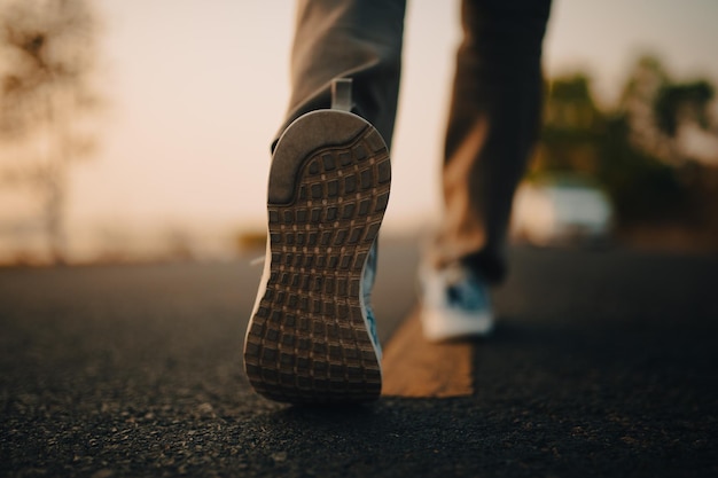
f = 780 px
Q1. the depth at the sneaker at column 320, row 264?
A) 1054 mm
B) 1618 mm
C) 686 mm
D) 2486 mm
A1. C) 686 mm

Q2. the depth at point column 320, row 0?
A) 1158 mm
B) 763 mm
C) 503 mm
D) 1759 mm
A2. B) 763 mm

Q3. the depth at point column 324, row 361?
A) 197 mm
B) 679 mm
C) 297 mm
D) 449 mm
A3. B) 679 mm

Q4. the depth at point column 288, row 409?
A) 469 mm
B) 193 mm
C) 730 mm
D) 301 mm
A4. C) 730 mm

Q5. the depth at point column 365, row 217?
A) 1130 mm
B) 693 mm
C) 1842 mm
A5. B) 693 mm

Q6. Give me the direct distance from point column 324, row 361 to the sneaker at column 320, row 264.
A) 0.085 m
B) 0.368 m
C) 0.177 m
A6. A) 0.085 m

